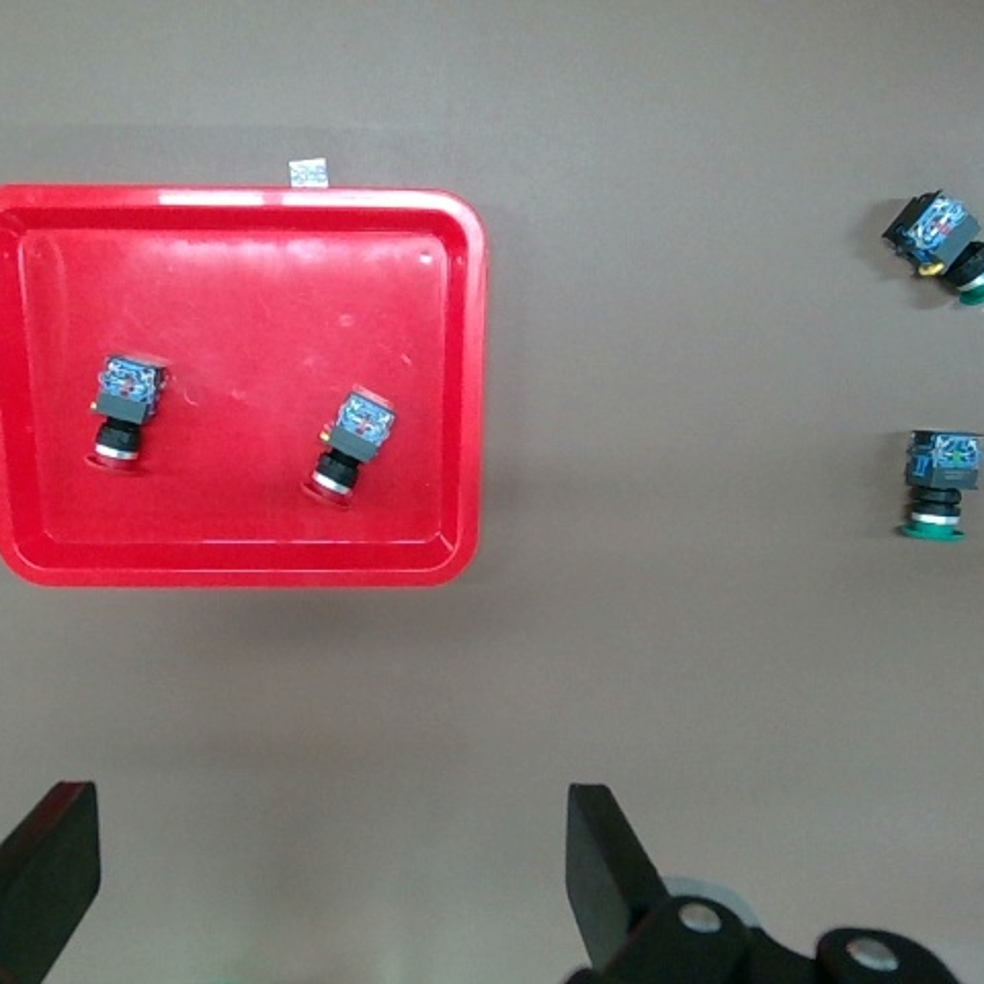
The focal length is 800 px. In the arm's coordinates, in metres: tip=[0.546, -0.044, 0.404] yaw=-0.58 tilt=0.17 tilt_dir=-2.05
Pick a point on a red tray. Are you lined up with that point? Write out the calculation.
Red tray: pixel (277, 298)
Where the gripper would land: (358, 450)
Gap right in the image ≈ -0.052 m
Gap up in the image ≈ 0.098 m
Image right, in the arm's axes = (cos(yaw), sin(yaw)) = (cos(-0.58), sin(-0.58)) = (0.836, -0.548)
Image up, in the arm's axes = (-sin(yaw), cos(yaw)) = (0.548, 0.836)
Move = gap right × image right + gap up × image up = -0.052 × (0.836, -0.548) + 0.098 × (0.548, 0.836) = (0.010, 0.110) m
New position = tip + move = (0.546, -0.044) + (0.010, 0.110) = (0.556, 0.066) m
Distance to move = √(0.010² + 0.110²) = 0.110 m
Lined up (within 0.02 m)? 0.110 ≥ 0.02, so no
